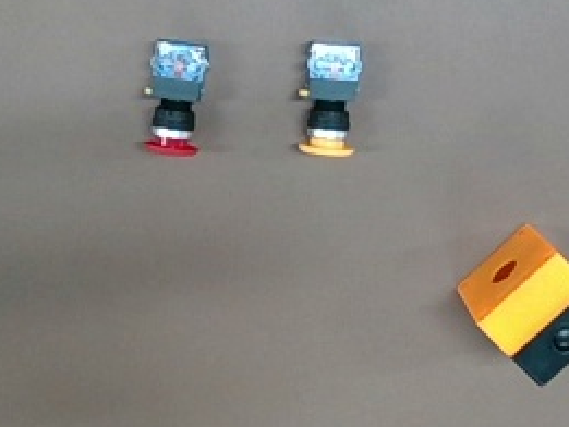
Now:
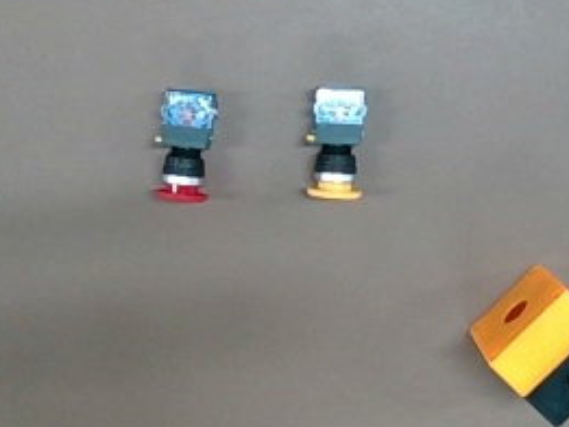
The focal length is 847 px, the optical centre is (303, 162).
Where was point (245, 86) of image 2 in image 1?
[237, 37]
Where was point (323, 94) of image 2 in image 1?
[318, 49]
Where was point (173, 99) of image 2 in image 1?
[164, 50]
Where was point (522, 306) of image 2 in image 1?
[511, 266]
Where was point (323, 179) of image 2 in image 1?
[316, 135]
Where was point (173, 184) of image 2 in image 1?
[162, 137]
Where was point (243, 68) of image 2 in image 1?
[235, 19]
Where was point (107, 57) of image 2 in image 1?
[96, 4]
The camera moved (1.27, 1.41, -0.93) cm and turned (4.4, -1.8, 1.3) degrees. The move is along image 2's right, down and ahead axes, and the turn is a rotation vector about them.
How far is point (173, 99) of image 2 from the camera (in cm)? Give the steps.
Match in image 1: (164, 50)
Lens distortion: small
With the camera's turn undone = (164, 50) rotated by (-4.4, 1.8, -1.3) degrees = (190, 119)
Disparity in y = 119 - 99 = 20 px
Pixels from centre = 119 - 162 = -43 px
Depth = (focal length × move down - pixels from centre × move ahead) / disparity = (847 × 1.41 - (-43) × (-0.93)) / 20 = (1194.27 - 39.99) / 20 = 1154.28 / 20 = 57.7 cm
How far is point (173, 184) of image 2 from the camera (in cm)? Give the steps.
Match in image 1: (162, 137)
Lens distortion: small
With the camera's turn undone = (162, 137) rotated by (-4.4, 1.8, -1.3) degrees = (189, 205)
Disparity in y = 205 - 184 = 21 px
Pixels from centre = 205 - 162 = 43 px
Depth = (focal length × move down - pixels from centre × move ahead) / disparity = (847 × 1.41 - 43 × (-0.93)) / 21 = (1194.27 - (-39.99)) / 21 = 1234.26 / 21 = 58.8 cm
